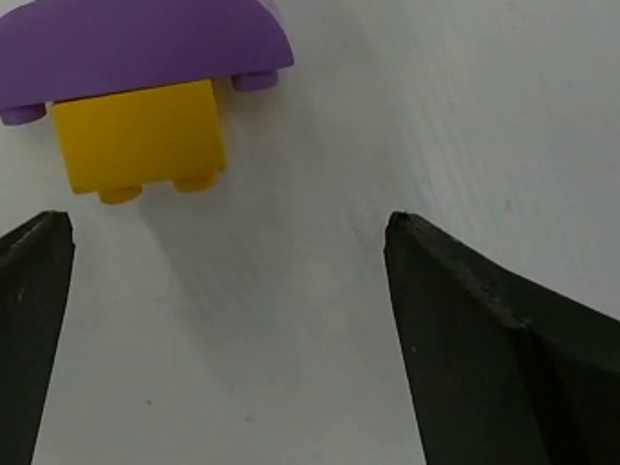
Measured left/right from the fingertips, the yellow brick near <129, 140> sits 18 mm left.
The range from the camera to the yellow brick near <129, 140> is 134 mm.
